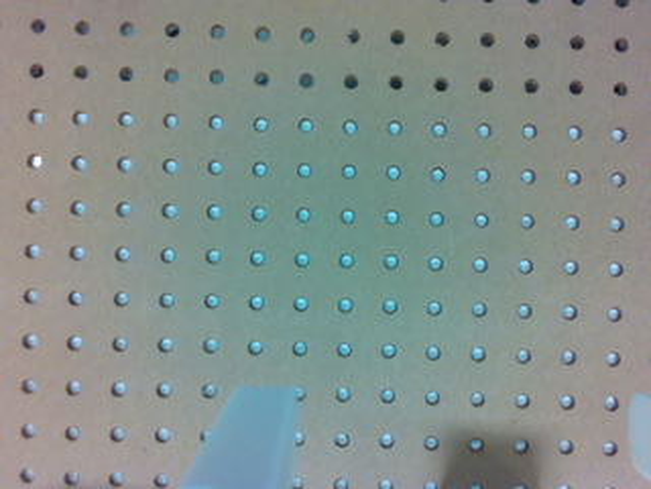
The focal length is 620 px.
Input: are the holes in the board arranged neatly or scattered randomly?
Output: they're arranged neatly in rows and columns.
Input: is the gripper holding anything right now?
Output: no, it doesn't look like the gripper is holding anything.
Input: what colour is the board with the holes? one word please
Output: brown
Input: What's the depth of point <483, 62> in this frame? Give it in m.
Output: about 0.354 m
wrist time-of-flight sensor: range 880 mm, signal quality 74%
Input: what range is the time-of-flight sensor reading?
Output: it's reading 880 mm.
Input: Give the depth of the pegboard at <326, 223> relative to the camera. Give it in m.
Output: about 0.353 m
